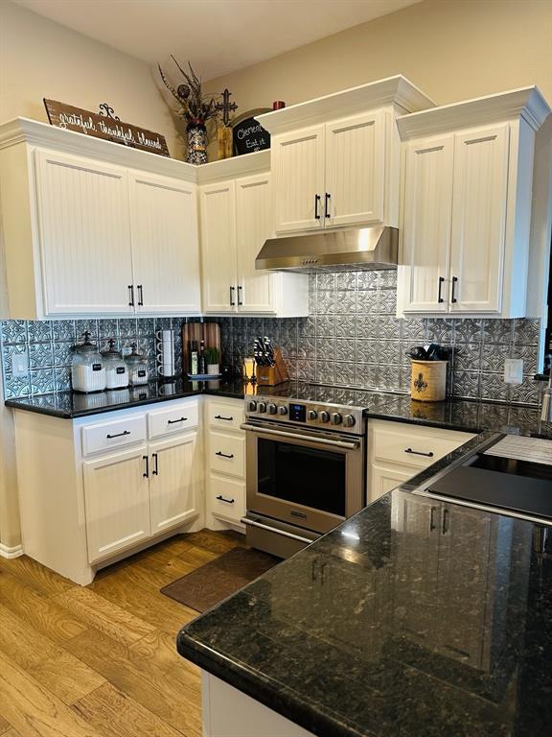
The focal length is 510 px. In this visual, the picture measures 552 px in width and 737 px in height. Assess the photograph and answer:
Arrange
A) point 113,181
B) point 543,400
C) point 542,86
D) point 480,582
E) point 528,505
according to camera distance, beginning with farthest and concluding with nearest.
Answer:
1. point 113,181
2. point 542,86
3. point 543,400
4. point 528,505
5. point 480,582

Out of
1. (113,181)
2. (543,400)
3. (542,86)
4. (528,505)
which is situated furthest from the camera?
(113,181)

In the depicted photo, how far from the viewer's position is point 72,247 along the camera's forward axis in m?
2.93

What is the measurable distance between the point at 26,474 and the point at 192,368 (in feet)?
4.25

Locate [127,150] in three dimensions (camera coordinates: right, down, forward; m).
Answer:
(-0.90, -1.33, 3.13)

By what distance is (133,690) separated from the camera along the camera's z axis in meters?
2.07

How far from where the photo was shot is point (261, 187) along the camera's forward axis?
331cm

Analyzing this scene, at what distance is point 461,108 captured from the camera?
96.6 inches

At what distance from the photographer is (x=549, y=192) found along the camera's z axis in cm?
262

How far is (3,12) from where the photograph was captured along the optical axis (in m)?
2.87

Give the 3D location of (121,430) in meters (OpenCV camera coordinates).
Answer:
(-0.88, 0.35, 2.93)

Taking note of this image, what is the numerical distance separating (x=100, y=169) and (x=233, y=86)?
1.38 meters

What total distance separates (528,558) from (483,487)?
0.42m

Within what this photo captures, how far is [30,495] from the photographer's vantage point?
3.06 m

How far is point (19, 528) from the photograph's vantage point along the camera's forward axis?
10.4 ft

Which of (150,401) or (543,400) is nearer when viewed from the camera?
(543,400)

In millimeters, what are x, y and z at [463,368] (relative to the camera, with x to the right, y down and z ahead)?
(1067, 3, 2932)

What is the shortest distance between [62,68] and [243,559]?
3.21 meters

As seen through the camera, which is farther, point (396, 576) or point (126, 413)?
point (126, 413)

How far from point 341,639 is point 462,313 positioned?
6.76 ft

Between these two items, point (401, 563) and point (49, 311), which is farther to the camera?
point (49, 311)

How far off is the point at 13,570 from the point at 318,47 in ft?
12.2

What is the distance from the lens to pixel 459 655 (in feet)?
2.63
